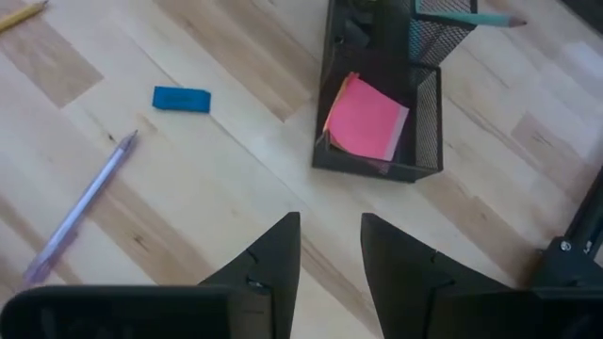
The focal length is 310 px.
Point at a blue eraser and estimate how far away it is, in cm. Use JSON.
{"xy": [172, 98], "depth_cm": 28.1}
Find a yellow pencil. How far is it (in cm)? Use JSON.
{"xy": [22, 17], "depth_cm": 28.2}
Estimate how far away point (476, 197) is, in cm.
31.6
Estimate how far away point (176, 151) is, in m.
0.276
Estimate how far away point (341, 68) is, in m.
0.290
